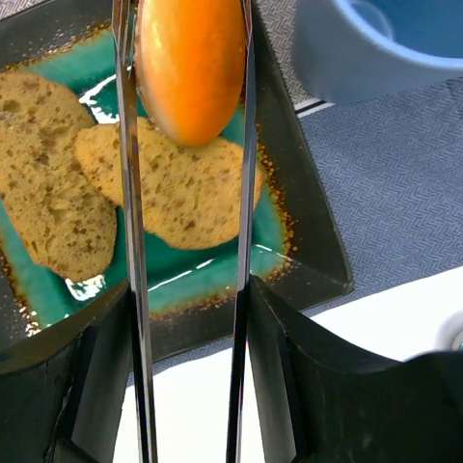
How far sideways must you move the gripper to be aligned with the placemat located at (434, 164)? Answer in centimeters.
Something like 13.2 centimeters to the right.
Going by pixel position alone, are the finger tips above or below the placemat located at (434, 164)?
In the 2D image, the finger tips are below the placemat located at (434, 164).
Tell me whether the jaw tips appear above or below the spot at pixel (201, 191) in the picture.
In the picture, the jaw tips are below the spot at pixel (201, 191).
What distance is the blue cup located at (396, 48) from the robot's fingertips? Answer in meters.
Approximately 0.101 meters.
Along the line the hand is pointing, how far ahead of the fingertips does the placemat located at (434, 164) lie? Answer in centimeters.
Looks like 8.2 centimeters.
